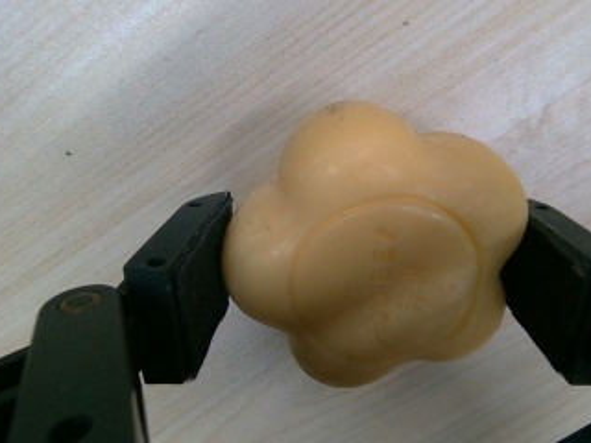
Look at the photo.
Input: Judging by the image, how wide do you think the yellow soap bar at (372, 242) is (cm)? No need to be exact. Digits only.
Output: 6
